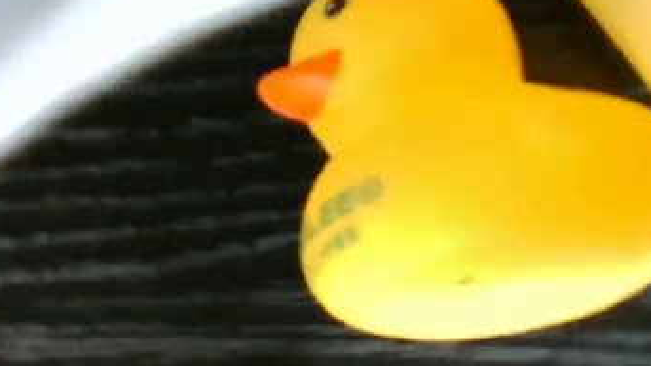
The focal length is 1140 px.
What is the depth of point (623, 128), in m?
0.140
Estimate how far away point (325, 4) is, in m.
0.147
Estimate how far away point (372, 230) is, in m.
0.129
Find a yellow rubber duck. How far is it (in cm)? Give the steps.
Position in the image: (488, 203)
Edges: (347, 324), (529, 83)
Size in the image = sqrt((529 - 347)^2 + (324 - 83)^2) = 302 px
Physical size: about 3.6 cm
Depth = focal length * physical size / size in the image = 1140 * 3.6 / 302 = 13.6 cm
